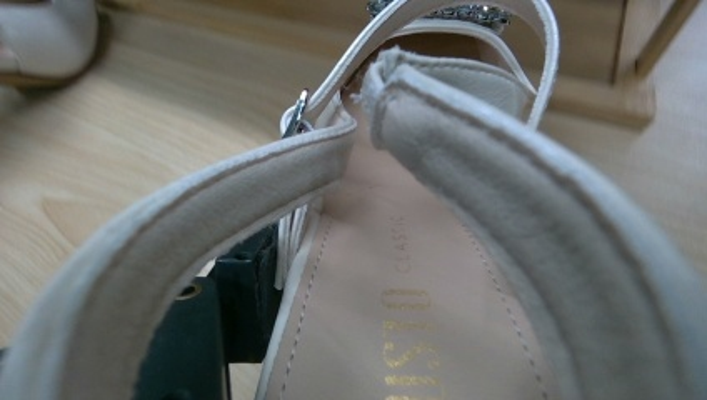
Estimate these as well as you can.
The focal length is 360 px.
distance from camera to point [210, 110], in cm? 23.1 centimeters
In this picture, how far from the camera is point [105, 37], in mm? 298 millimeters
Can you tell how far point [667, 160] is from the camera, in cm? 18.0 centimeters
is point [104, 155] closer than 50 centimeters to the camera Yes
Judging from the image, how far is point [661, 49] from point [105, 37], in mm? 389 millimeters
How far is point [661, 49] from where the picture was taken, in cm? 19.6 centimeters
